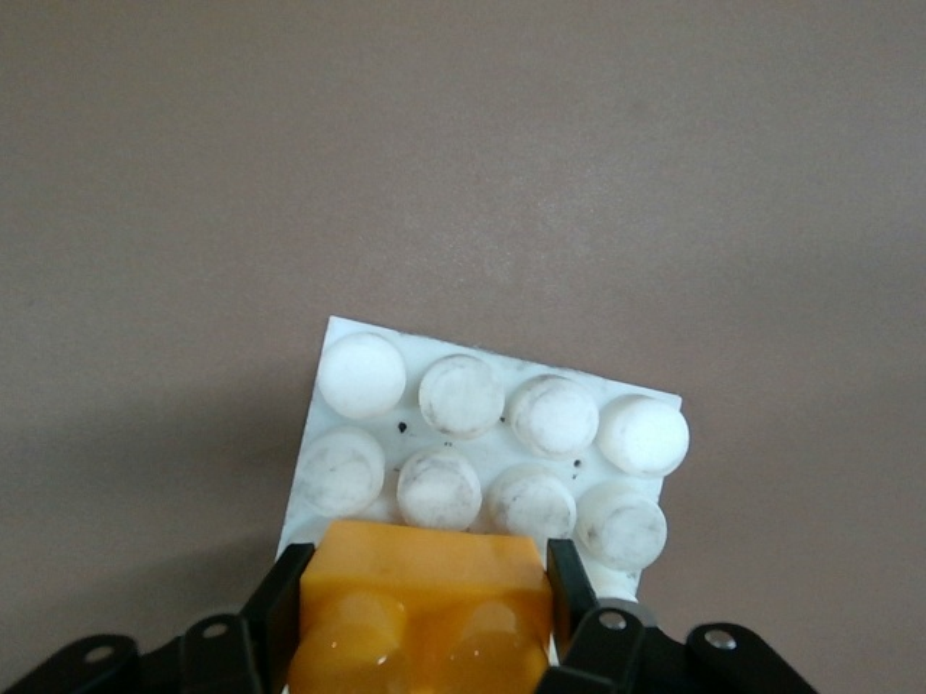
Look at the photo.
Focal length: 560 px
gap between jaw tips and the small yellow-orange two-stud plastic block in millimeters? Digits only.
28
